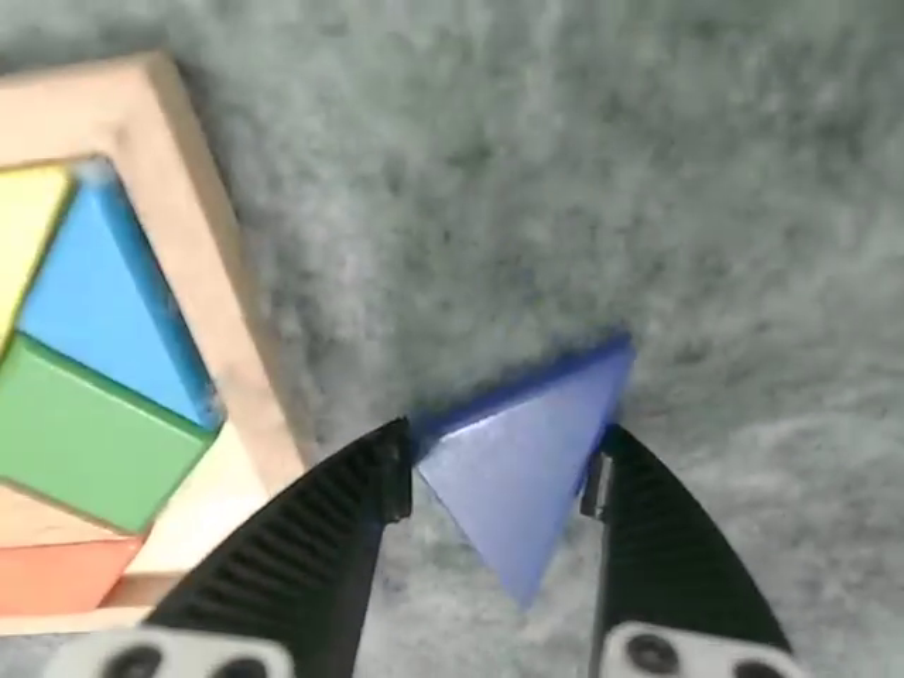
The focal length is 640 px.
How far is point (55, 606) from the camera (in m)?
0.150
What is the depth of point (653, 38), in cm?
8.0
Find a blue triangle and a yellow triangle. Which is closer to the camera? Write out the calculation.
Blue triangle: pixel (503, 462), depth ≈ 11.7 cm
Yellow triangle: pixel (33, 191), depth ≈ 8.7 cm
Compare the depths: 8.7 < 11.7
Closer: yellow triangle
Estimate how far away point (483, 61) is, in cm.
8.3
